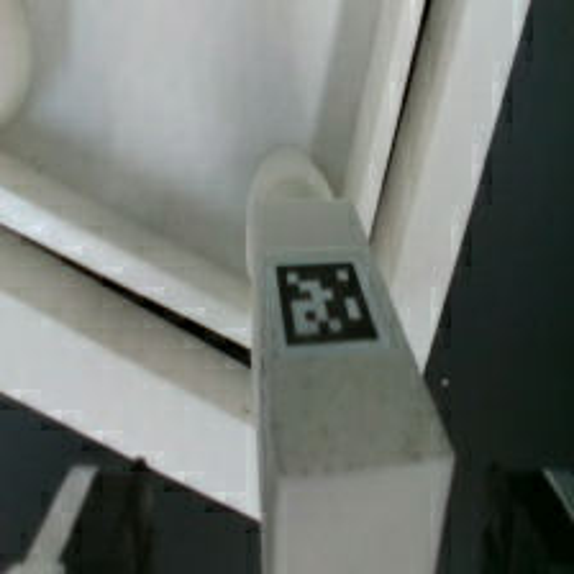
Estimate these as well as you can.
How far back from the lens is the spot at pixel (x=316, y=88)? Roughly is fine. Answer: 155 mm.
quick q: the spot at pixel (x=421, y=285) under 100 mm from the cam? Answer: No.
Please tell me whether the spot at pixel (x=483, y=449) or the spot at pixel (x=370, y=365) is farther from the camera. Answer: The spot at pixel (x=483, y=449).
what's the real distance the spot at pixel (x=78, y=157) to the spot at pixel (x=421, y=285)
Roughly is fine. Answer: 128 mm.
